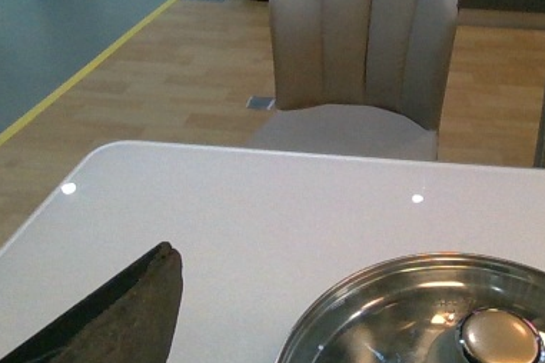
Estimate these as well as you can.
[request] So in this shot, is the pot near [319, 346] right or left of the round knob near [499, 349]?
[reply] left
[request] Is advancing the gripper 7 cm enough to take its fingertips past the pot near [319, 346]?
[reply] no
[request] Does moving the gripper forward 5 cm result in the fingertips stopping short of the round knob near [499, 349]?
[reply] yes
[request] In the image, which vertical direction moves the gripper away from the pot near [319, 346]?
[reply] up
